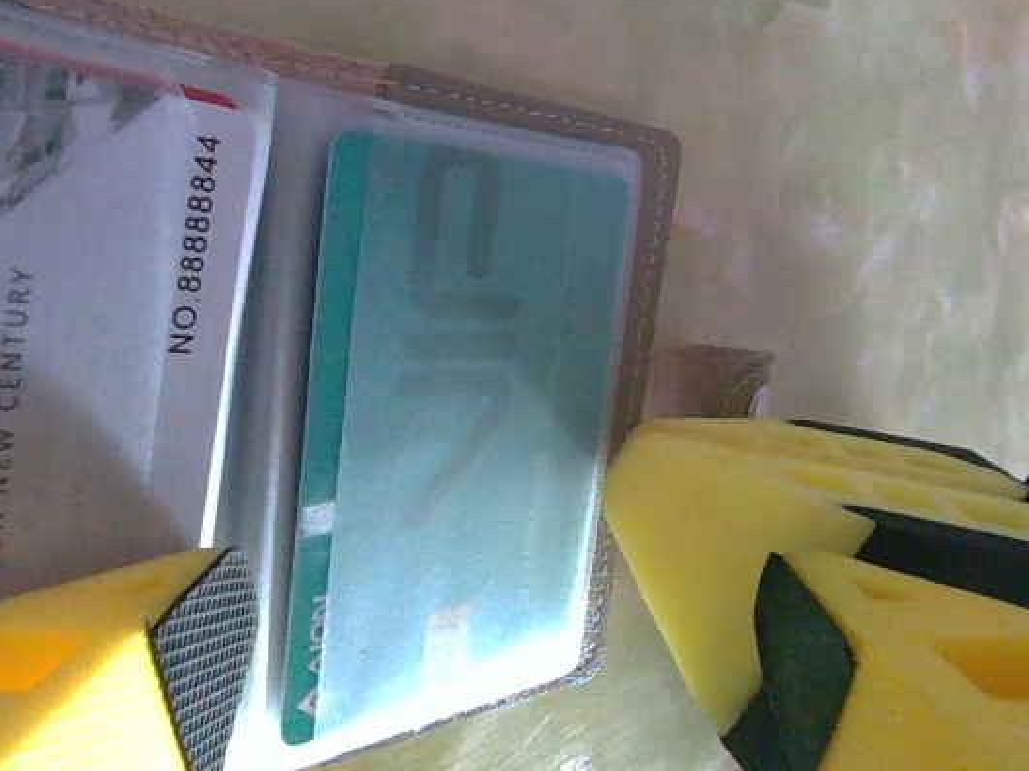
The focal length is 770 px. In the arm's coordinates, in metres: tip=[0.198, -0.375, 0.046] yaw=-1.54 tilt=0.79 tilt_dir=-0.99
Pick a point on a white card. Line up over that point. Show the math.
White card: at (49, 323)
Going straight down, the gripper lands at: (408, 490)
Gap right in the image ≈ -0.045 m
Gap up in the image ≈ 0.030 m
Image right, in the arm's axes = (cos(yaw), sin(yaw)) = (cos(-1.54), sin(-1.54)) = (0.031, -1.000)
Image up, in the arm's axes = (-sin(yaw), cos(yaw)) = (1.000, 0.031)
Move = gap right · image right + gap up · image up = -0.045 · (0.031, -1.000) + 0.030 · (1.000, 0.031) = (0.029, 0.046) m
New position = tip + move = (0.198, -0.375) + (0.029, 0.046) = (0.227, -0.329) m
Distance to move = √(0.029² + 0.046²) = 0.054 m
Lined up already (within 0.02 m)? 0.054 ≥ 0.02, so no
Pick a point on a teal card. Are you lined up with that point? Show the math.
Teal card: at (461, 422)
Going straight down, the gripper lands at: (408, 490)
Gap right in the image ≈ 0.010 m
Gap up in the image ≈ 0.009 m
Image right, in the arm's axes = (cos(yaw), sin(yaw)) = (cos(-1.54), sin(-1.54)) = (0.031, -1.000)
Image up, in the arm's axes = (-sin(yaw), cos(yaw)) = (1.000, 0.031)
Move = gap right · image right + gap up · image up = 0.010 · (0.031, -1.000) + 0.009 · (1.000, 0.031) = (0.009, -0.010) m
New position = tip + move = (0.198, -0.375) + (0.009, -0.010) = (0.207, -0.385) m
Distance to move = √(0.009² + (-0.010)²) = 0.013 m
Lined up (within 0.02 m)? 0.013 < 0.02, so yes
